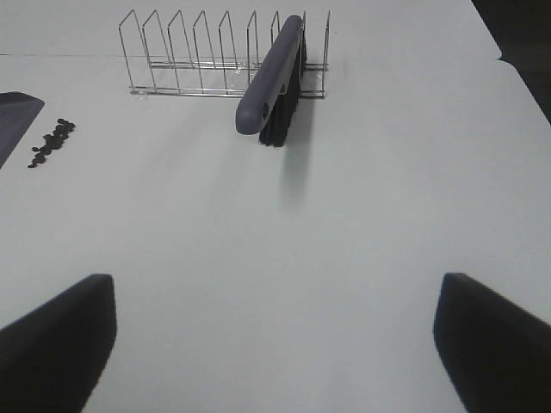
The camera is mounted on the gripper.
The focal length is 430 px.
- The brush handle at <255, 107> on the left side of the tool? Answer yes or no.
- yes
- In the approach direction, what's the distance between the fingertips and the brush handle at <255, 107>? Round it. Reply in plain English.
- The approach-axis offset between the TCP and the brush handle at <255, 107> is 0.30 m.
